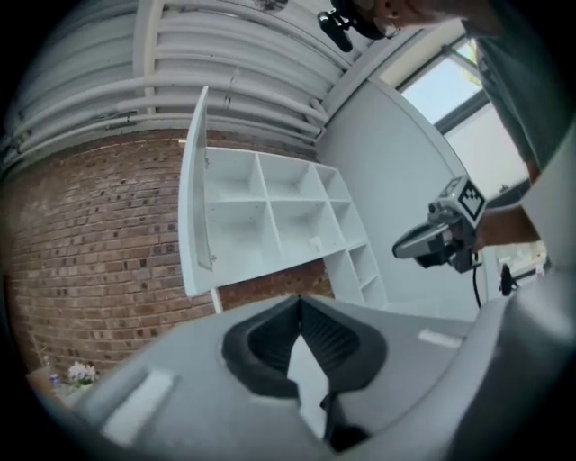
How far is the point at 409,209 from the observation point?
2.896 feet

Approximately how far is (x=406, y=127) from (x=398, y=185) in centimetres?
51.0

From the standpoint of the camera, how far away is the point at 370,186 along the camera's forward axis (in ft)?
3.737

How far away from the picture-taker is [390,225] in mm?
1028

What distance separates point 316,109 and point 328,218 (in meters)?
1.315

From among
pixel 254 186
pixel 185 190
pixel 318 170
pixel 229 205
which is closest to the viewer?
pixel 185 190

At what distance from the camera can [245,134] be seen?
1.140 m

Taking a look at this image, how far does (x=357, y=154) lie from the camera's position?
1189 mm

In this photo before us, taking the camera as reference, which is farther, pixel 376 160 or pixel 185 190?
pixel 376 160

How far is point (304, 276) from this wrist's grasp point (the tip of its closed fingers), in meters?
0.859

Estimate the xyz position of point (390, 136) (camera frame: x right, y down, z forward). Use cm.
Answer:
(83.1, -80.4, 90.6)

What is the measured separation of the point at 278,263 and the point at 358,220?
2.342 ft

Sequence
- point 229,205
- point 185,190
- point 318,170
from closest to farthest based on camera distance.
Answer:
point 185,190 → point 229,205 → point 318,170

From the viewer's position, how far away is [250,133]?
1.159 m

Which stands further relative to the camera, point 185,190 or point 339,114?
point 339,114

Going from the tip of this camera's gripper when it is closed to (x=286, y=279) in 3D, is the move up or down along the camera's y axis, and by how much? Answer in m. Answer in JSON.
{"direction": "down", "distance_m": 0.274}

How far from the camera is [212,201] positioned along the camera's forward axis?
486 millimetres

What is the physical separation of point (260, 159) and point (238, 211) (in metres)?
0.359

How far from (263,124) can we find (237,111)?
0.280 metres

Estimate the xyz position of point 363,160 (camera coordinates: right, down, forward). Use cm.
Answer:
(66.3, -65.8, 115.7)

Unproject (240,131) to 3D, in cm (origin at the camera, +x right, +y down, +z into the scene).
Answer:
(-51.4, -93.4, 110.4)

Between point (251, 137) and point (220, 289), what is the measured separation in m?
1.334

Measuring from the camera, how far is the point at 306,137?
4.411ft

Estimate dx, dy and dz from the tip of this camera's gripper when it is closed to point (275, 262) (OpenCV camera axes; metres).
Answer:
(-0.092, 0.101, 0.502)

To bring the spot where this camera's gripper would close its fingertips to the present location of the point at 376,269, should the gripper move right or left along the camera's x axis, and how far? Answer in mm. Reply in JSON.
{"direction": "right", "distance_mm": 585}

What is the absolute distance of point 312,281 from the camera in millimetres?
938

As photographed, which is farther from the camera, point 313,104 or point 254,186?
point 313,104
